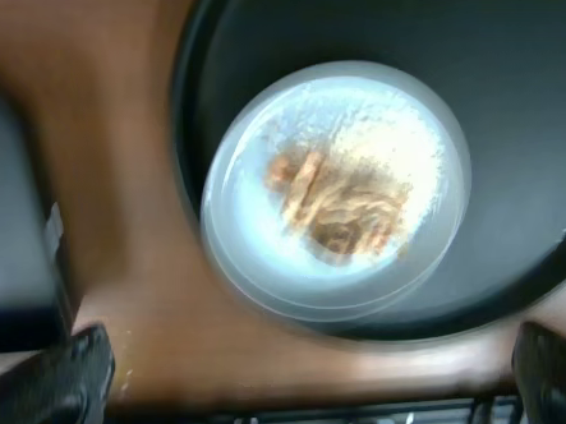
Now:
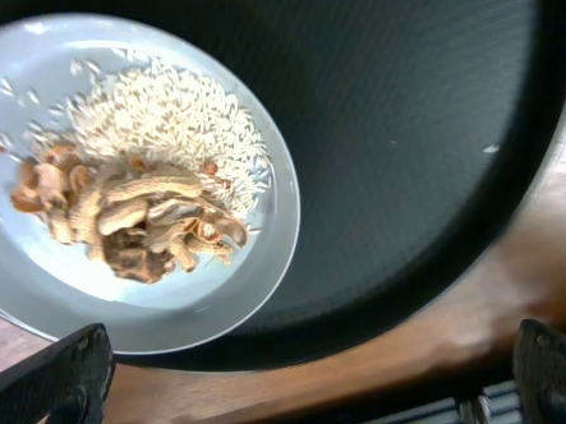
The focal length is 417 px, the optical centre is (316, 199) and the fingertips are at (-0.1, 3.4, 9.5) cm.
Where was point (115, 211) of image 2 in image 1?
[338, 212]
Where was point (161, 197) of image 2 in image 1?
[370, 210]
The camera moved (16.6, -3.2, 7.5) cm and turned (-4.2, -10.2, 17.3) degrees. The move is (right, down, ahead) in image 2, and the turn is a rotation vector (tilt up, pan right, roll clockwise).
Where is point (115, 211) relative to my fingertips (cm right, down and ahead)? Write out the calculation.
In image 1: (338, 212)
Lens distortion: small
Without the rotation = (338, 212) rotated by (4.2, 10.2, -17.3) degrees = (411, 163)
Parallax in x = 411 − 115 = 296 px
Pixels from centre = 411 − 316 = 95 px
Depth = (focal length × move right − pixels from centre × move ahead) ÷ parallax = (417 × 16.6 − 95 × 7.5) ÷ 296 = (6922.2 − 712.5) ÷ 296 = 6209.7 ÷ 296 = 21.0 cm
Right of the camera = (x − centre x) × depth ÷ focal length = (115 − 316) × 21.0 ÷ 417 = -10.1 cm
Down from the camera = (y − centre y) × depth ÷ focal length = (211 − 199) × 21.0 ÷ 417 = 0.6 cm
From the fingertips = (right, down, depth) − fingertips = (-10.1, 0.6, 21.0) − (-0.1, 3.4, 9.5) = (-10.0, -2.8, 11.5) cm
Would the fingertips close on that exact spot? no
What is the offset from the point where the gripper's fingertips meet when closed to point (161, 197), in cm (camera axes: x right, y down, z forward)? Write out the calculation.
In image 1: (370, 210)
Lens distortion: small
Without the rotation = (370, 210) rotated by (4.2, 10.2, -17.3) degrees = (443, 151)
Parallax in x = 443 − 161 = 282 px
Pixels from centre = 443 − 316 = 127 px
Depth = (focal length × move right − pixels from centre × move ahead) ÷ parallax = (417 × 16.6 − 127 × 7.5) ÷ 282 = (6922.2 − 952.5) ÷ 282 = 5969.7 ÷ 282 = 21.2 cm
Right of the camera = (x − centre x) × depth ÷ focal length = (161 − 316) × 21.2 ÷ 417 = -7.9 cm
Down from the camera = (y − centre y) × depth ÷ focal length = (197 − 199) × 21.2 ÷ 417 = -0.1 cm
From the fingertips = (right, down, depth) − fingertips = (-7.9, -0.1, 21.2) − (-0.1, 3.4, 9.5) = (-7.8, -3.5, 11.7) cm
Would the fingertips close on that exact spot? no
